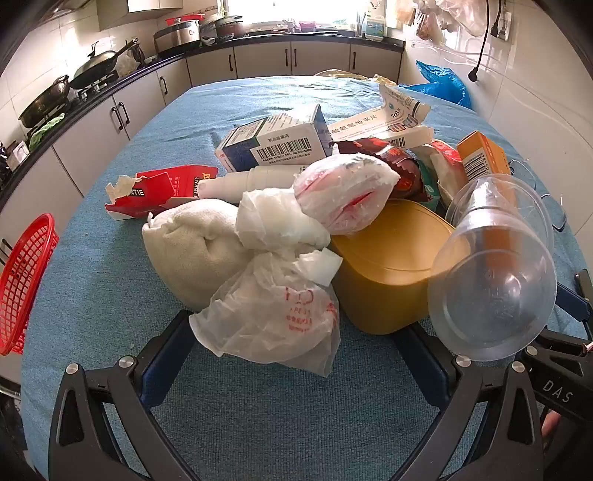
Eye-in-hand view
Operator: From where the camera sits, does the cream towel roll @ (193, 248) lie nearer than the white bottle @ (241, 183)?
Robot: yep
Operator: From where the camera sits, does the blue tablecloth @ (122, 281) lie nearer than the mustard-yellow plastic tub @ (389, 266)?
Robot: nope
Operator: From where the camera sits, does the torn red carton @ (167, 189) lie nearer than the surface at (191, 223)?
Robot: nope
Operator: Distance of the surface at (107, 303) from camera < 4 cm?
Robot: nope
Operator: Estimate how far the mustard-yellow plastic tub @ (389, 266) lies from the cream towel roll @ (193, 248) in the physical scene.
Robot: 73 mm
